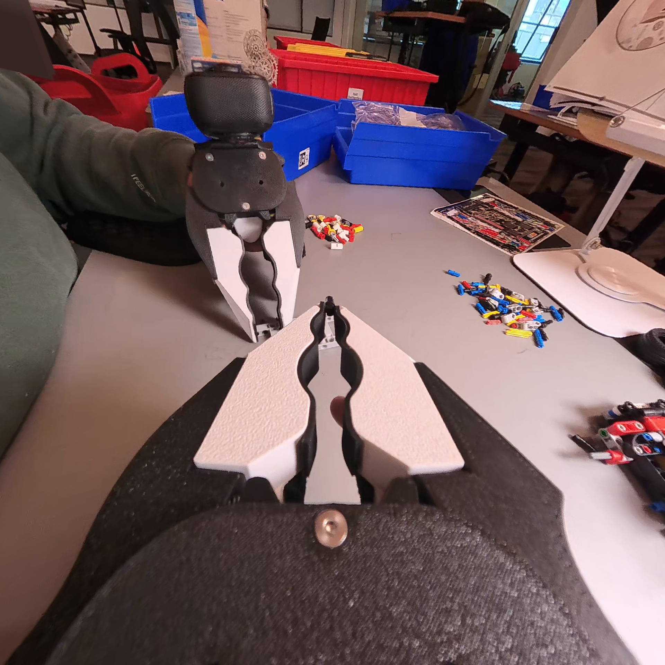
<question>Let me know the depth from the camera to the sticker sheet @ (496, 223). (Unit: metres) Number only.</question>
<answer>0.494</answer>
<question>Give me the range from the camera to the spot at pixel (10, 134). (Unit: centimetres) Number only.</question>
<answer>27.7</answer>
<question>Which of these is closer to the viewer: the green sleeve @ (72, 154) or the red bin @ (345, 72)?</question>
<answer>green sleeve</answer>
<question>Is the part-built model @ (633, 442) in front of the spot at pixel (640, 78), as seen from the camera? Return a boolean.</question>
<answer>true</answer>
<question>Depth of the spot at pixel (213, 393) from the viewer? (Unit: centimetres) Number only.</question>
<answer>8.2</answer>
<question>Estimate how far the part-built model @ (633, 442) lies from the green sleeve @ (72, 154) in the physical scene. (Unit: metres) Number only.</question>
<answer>0.578</answer>
